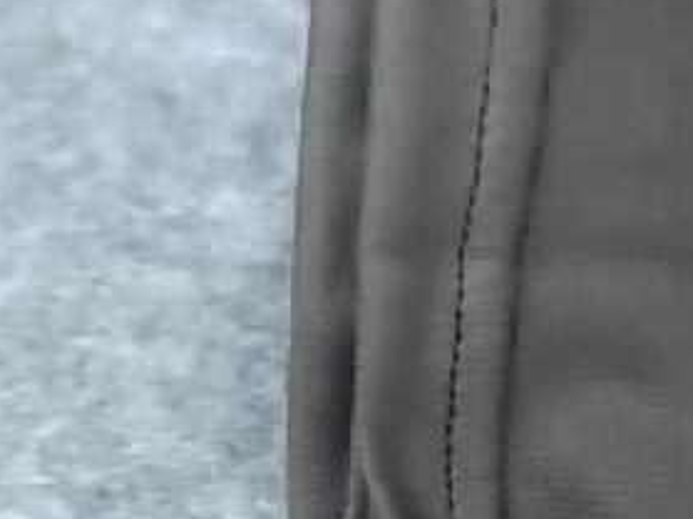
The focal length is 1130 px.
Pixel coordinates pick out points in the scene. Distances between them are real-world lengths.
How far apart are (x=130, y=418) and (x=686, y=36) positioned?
0.248 feet

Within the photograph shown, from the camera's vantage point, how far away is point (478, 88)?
0.403 ft

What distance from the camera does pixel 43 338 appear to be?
13.2cm

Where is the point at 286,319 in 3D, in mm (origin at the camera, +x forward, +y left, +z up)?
(133, 7, -7)

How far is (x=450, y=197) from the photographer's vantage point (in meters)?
0.12

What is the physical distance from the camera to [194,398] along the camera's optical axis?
0.443ft

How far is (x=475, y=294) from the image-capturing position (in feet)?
0.40

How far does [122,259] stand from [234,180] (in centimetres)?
1.6

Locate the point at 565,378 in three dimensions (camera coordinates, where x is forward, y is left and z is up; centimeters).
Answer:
(12.6, -2.4, -1.3)

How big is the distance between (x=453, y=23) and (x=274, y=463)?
56 millimetres

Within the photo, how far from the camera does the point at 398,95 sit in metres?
0.12

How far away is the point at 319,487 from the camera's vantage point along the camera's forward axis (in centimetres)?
13.4

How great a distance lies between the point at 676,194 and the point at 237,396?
54mm

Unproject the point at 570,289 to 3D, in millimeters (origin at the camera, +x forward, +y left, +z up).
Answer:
(125, -24, -3)

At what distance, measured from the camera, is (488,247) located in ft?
0.40

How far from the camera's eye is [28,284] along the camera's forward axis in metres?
0.13

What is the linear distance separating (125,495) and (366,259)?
0.149 ft
